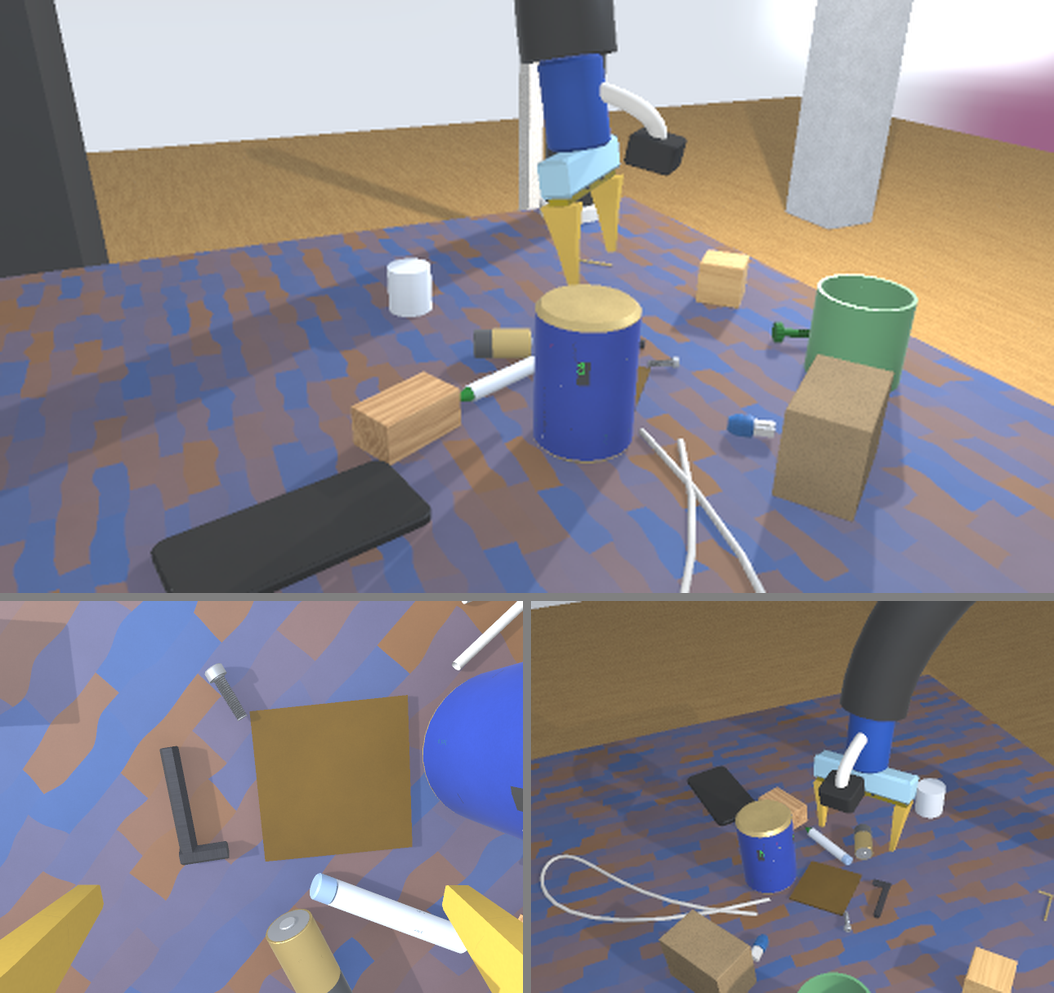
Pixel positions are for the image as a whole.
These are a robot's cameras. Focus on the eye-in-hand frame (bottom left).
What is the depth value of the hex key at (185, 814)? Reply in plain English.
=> In camera coordinates, the hex key at (185, 814) has a depth of 17.4 cm.
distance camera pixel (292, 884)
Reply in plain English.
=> The distance from the camera to pixel (292, 884) is 18.9 cm.
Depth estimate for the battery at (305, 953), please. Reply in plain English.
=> The range from the camera to the battery at (305, 953) is 16.8 cm.
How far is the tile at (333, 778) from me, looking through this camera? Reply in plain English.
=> The distance between the camera and the tile at (333, 778) comes out to 17.7 cm.
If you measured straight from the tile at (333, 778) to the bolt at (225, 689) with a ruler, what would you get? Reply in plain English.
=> The distance from the tile at (333, 778) to the bolt at (225, 689) is 6.8 cm.
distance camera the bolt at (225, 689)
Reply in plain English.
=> The bolt at (225, 689) lies at roughly 16.5 cm from the camera.
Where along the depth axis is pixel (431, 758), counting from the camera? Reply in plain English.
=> Along the camera's viewing axis, pixel (431, 758) is 16.5 cm out.
